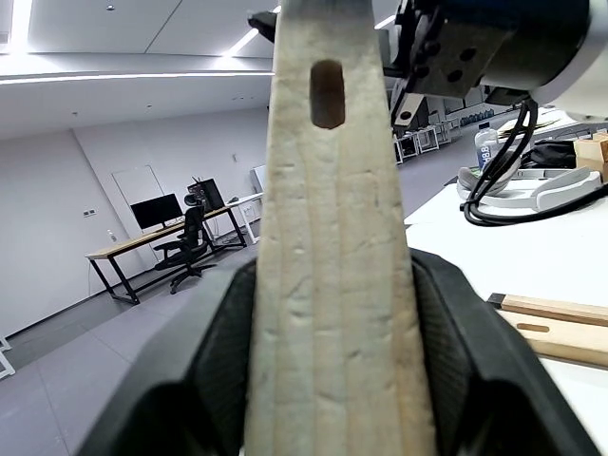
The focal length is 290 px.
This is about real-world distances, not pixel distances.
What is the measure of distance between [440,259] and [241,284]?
0.051 metres

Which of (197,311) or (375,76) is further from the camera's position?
(375,76)

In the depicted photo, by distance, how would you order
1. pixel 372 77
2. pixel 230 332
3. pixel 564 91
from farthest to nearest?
pixel 564 91 > pixel 372 77 > pixel 230 332

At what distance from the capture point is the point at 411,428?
62 millimetres

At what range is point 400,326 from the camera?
67mm

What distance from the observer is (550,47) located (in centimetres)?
14.1

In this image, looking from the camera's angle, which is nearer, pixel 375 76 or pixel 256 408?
pixel 256 408

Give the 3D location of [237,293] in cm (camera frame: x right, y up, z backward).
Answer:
(-1.8, -1.2, -6.7)

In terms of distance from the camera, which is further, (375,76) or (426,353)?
(375,76)

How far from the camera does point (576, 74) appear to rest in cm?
14.8

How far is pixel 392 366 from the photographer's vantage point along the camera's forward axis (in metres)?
0.065

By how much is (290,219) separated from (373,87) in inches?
1.99

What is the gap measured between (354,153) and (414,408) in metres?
0.065

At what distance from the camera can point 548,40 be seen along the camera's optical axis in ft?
0.453

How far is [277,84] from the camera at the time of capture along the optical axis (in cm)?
9.2

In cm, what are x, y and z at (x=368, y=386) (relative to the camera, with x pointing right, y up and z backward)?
(1.2, -3.2, -6.4)

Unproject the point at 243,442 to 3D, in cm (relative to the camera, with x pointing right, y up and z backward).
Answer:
(-1.6, -4.4, -6.4)

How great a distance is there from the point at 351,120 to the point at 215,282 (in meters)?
0.061

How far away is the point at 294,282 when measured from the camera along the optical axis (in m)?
0.072

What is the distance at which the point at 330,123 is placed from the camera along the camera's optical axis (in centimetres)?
9.5

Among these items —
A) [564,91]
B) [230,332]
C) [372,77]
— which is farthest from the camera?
[564,91]

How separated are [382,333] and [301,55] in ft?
0.290
